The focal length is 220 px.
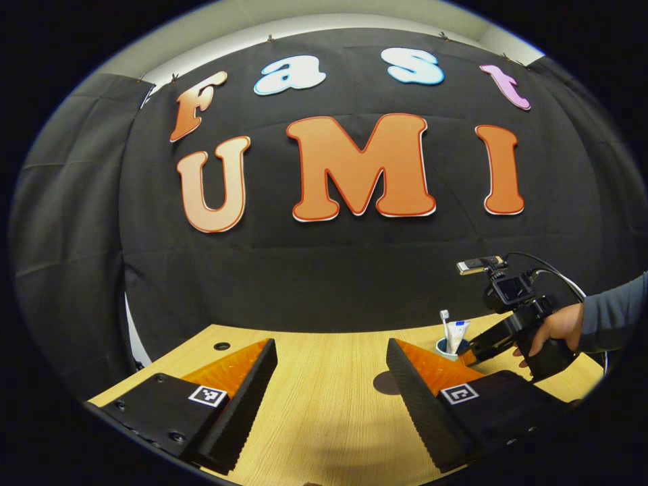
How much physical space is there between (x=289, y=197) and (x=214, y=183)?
0.28 metres

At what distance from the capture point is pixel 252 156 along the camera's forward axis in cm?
58.1

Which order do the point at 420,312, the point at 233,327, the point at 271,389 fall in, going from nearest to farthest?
the point at 271,389, the point at 420,312, the point at 233,327

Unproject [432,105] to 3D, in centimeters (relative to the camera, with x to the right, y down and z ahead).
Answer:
(31.6, -46.7, 45.7)

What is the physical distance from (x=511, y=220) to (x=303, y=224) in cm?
63.9

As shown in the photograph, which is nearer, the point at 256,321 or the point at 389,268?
the point at 389,268

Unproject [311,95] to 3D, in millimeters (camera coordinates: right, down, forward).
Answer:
(-42, -514, 517)

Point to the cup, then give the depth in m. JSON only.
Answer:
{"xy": [448, 348], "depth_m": 0.346}

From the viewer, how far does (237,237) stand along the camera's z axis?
0.64 metres

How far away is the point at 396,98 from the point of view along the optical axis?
18.67 inches

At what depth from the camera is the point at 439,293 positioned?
566mm

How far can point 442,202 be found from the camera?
51.0 centimetres

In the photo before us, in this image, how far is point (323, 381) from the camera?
1.343 feet

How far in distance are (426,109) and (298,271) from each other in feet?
2.22

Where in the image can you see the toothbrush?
(444, 317)

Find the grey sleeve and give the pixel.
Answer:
[617, 317]

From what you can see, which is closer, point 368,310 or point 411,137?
point 411,137

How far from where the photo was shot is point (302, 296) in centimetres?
64.0

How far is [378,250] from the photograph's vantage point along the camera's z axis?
0.57m

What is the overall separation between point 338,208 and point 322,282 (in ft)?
0.80
